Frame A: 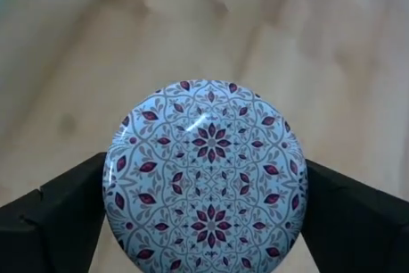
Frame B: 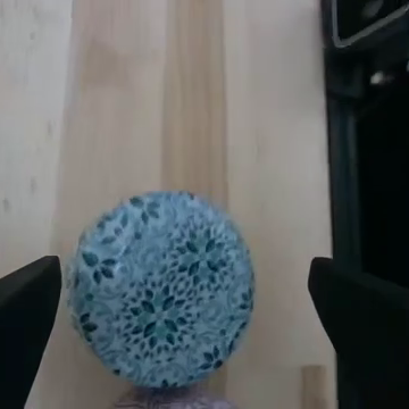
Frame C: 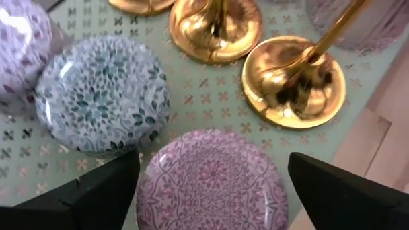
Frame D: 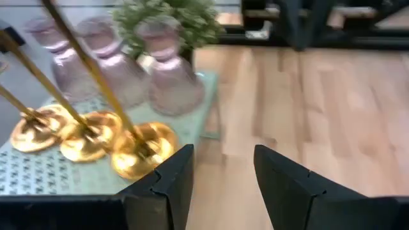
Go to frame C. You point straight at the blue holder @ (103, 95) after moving 0.049m to the left and 0.035m up.
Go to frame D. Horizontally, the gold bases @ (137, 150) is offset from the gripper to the left.
